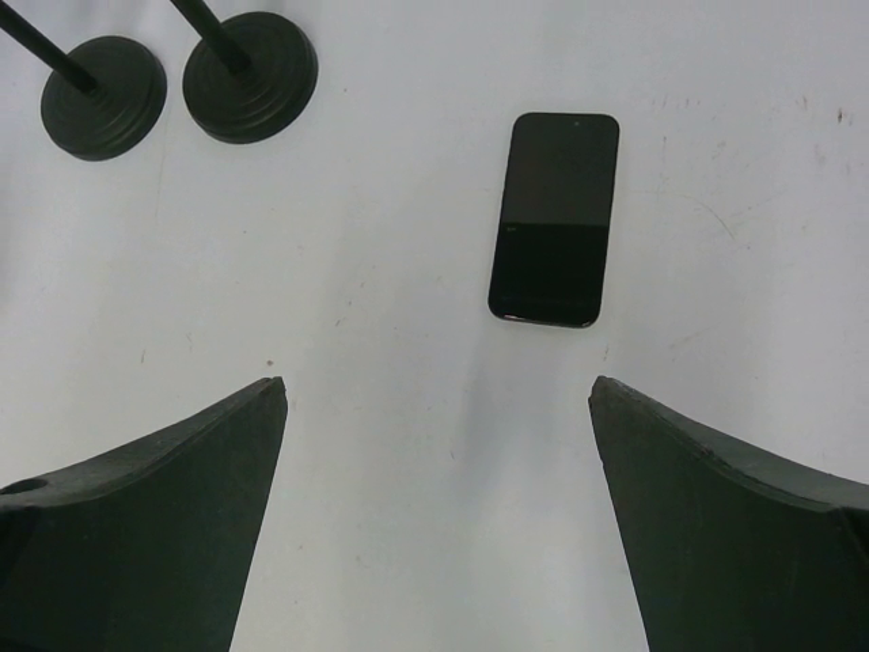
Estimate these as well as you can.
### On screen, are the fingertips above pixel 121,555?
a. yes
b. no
a.

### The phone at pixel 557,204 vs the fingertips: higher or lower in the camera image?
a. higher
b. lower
a.

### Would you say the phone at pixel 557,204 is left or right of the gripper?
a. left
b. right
b.

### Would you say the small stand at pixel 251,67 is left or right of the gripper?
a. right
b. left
b.

